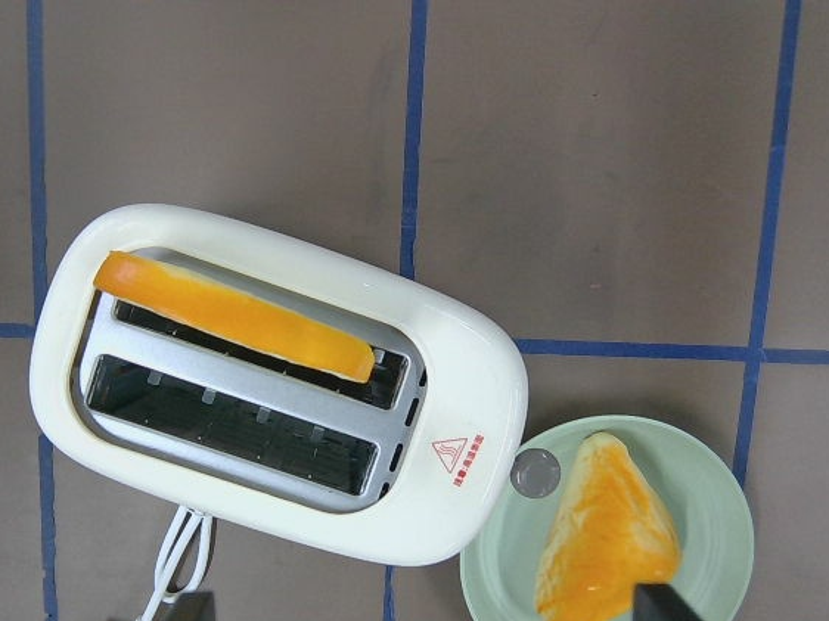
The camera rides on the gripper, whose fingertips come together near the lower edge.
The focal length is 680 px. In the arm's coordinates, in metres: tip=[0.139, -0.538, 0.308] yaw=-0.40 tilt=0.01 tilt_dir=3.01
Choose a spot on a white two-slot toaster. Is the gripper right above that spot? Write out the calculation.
White two-slot toaster: at (387, 468)
Spot straight below the gripper: (399, 452)
Gap right in the picture ≈ -0.005 m
Gap up in the picture ≈ -0.008 m
Picture right, in the arm's axes = (cos(yaw), sin(yaw)) = (cos(-0.40), sin(-0.40)) = (0.921, -0.389)
Picture up, in the arm's axes = (-sin(yaw), cos(yaw)) = (0.389, 0.921)
Move = gap right · picture right + gap up · picture up = -0.005 · (0.921, -0.389) + (-0.008) · (0.389, 0.921) = (-0.008, -0.005) m
New position = tip + move = (0.139, -0.538) + (-0.008, -0.005) = (0.131, -0.543) m
Length of the move = √((-0.008)² + (-0.005)²) = 0.009 m
Lined up (within 0.02 m)? 0.009 < 0.02, so yes
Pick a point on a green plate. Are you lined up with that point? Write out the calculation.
Green plate: at (705, 500)
Spot straight below the gripper: (399, 452)
Gap right in the picture ≈ 0.217 m
Gap up in the picture ≈ -0.076 m
Picture right, in the arm's axes = (cos(yaw), sin(yaw)) = (cos(-0.40), sin(-0.40)) = (0.921, -0.389)
Picture up, in the arm's axes = (-sin(yaw), cos(yaw)) = (0.389, 0.921)
Move = gap right · picture right + gap up · picture up = 0.217 · (0.921, -0.389) + (-0.076) · (0.389, 0.921) = (0.170, -0.154) m
New position = tip + move = (0.139, -0.538) + (0.170, -0.154) = (0.309, -0.692) m
Length of the move = √(0.170² + (-0.154)²) = 0.229 m
Lined up (within 0.02 m)? 0.229 ≥ 0.02, so no
